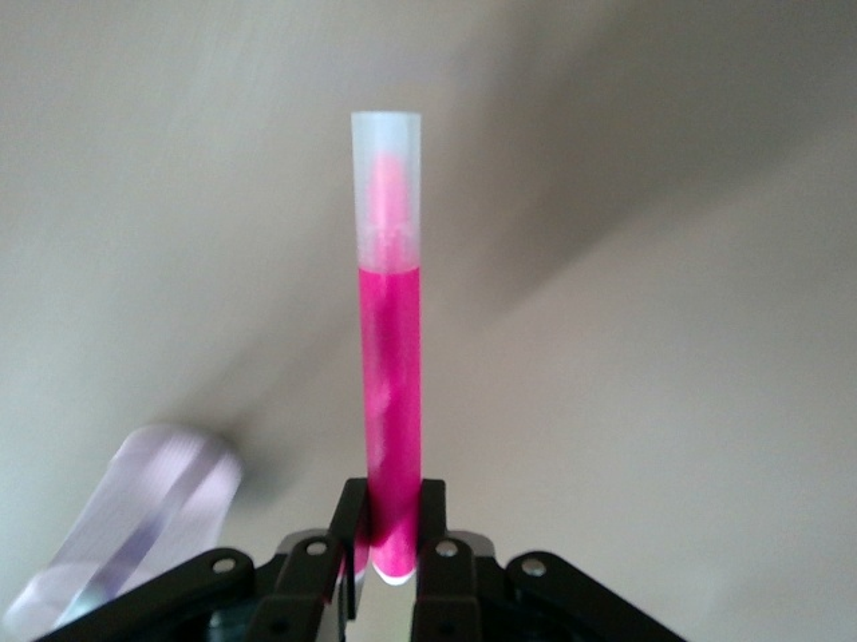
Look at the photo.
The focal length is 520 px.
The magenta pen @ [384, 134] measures 1.4cm across.
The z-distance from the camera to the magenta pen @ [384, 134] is 11.1cm.
